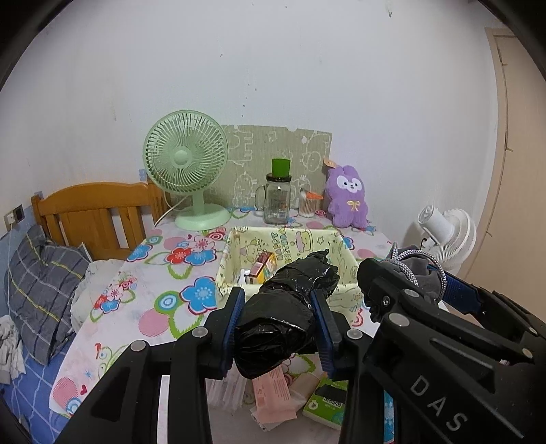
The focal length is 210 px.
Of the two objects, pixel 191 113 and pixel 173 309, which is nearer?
pixel 173 309

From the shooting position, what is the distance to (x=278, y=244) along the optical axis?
37.3cm

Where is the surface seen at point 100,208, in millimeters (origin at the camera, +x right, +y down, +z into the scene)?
(-705, -122, 626)

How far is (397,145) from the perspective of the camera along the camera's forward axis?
2.121 ft

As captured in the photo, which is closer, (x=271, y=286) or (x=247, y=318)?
(x=247, y=318)

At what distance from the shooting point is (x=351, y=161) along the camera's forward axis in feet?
2.216

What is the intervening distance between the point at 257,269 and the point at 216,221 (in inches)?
12.23

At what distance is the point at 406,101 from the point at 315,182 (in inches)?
20.15

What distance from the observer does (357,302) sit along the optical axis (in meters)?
0.259

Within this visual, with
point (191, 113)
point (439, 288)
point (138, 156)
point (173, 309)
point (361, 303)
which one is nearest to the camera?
point (439, 288)

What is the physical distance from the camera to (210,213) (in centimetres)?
60.3

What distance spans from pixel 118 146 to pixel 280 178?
0.614 m

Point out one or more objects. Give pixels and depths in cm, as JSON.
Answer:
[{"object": "green lid", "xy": [281, 167], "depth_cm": 54.5}, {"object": "cotton-swab holder", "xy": [309, 203], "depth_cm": 65.0}, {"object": "purple plush rabbit", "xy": [346, 200], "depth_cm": 60.5}, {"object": "small orange carton", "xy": [261, 270], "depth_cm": 32.4}, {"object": "pale yellow fabric box", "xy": [239, 246], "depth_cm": 36.8}, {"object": "green desk fan", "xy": [186, 167], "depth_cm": 42.8}]

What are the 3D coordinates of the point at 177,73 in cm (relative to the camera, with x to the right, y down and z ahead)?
(-32.0, -53.8, 47.0)

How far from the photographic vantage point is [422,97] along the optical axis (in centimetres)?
54.3

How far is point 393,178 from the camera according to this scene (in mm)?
711

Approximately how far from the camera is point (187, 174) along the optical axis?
17.28 inches

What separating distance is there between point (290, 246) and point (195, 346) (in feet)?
1.049
